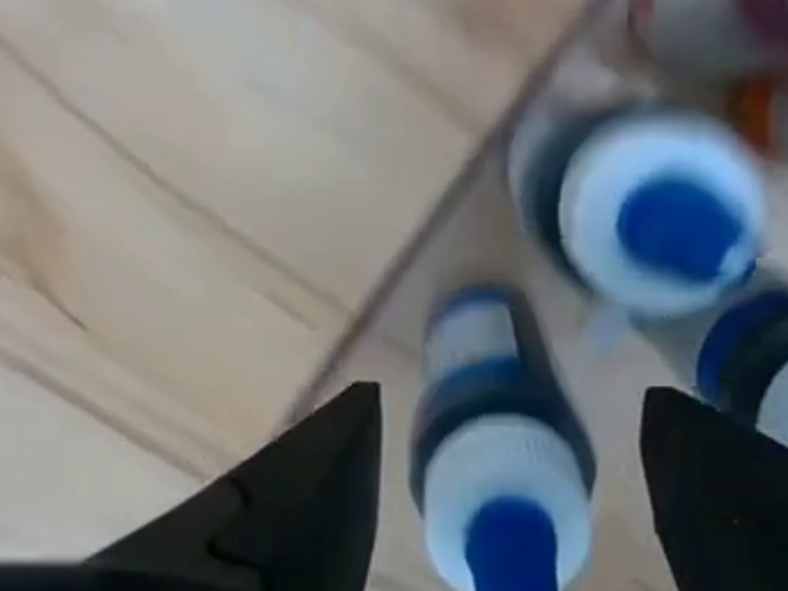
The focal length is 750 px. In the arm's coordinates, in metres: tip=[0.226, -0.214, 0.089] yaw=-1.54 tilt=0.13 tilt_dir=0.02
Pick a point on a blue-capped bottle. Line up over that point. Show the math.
Blue-capped bottle: at (501, 493)
Where the gripper would land: (501, 342)
Offset right in the image ≈ -0.002 m
Offset up in the image ≈ -0.014 m
Image right, in the arm's axes = (cos(yaw), sin(yaw)) = (cos(-1.54), sin(-1.54)) = (0.031, -1.000)
Image up, in the arm's axes = (-sin(yaw), cos(yaw)) = (1.000, 0.031)
Move = offset right × image right + offset up × image up = -0.002 × (0.031, -1.000) + (-0.014) × (1.000, 0.031) = (-0.014, 0.002) m
Goal = tip + move = (0.226, -0.214) + (-0.014, 0.002) = (0.212, -0.212) m
Length of the move = √((-0.014)² + 0.002²) = 0.014 m
Lined up before the move (within 0.02 m)? 0.014 < 0.02, so yes
